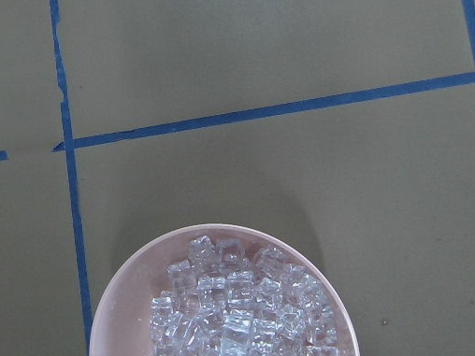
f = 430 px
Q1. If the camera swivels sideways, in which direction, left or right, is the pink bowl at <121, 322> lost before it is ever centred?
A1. Right

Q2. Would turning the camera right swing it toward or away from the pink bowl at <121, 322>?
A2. Away from

